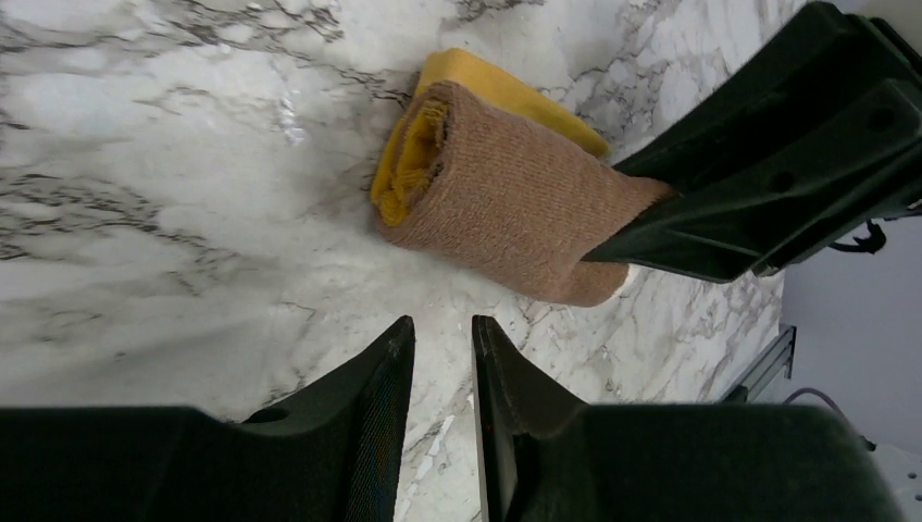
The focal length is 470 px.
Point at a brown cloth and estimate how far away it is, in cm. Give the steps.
Pixel: (523, 203)
Endpoints: (482, 273), (550, 130)
Span in the image = √((550 − 482)² + (273 − 130)²) = 158 px
True span ≈ 6.0 cm
Depth = focal length × true span ÷ span in the image = 470 × 6.0 ÷ 158 = 17.8 cm
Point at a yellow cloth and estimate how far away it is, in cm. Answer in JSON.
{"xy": [401, 179], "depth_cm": 16.7}
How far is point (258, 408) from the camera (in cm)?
17.1
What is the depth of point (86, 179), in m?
0.13
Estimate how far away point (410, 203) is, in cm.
16.2
